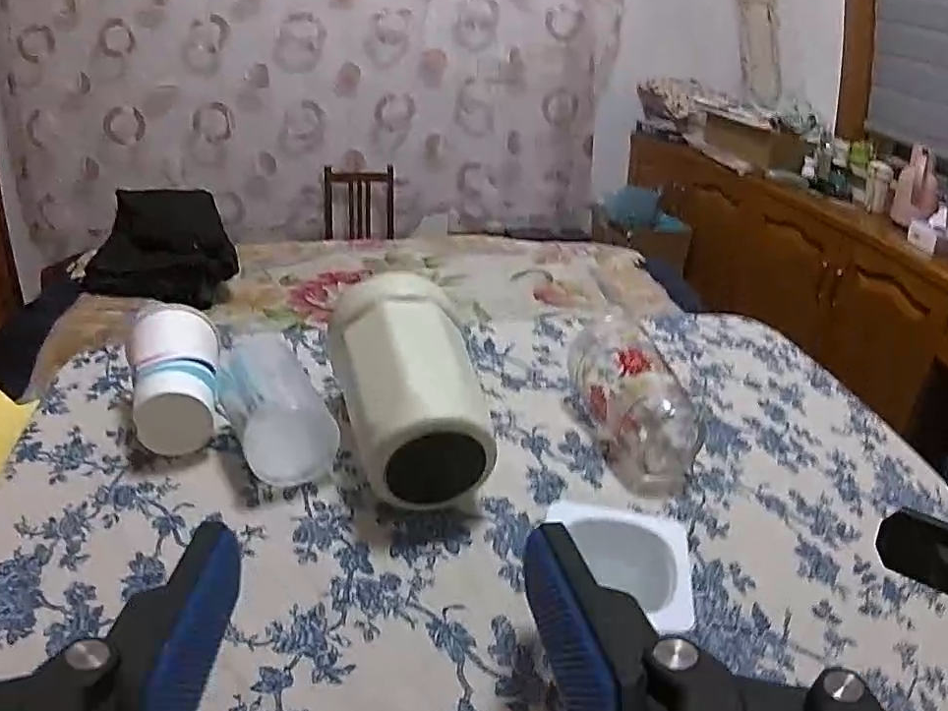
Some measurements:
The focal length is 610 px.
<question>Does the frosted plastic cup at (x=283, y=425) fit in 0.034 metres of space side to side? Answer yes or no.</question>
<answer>No</answer>
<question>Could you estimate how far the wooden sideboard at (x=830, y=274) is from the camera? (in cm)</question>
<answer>123.5</answer>
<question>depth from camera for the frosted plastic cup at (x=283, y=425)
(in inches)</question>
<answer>12.8</answer>
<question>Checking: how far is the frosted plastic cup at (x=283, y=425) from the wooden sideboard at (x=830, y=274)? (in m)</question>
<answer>1.535</answer>
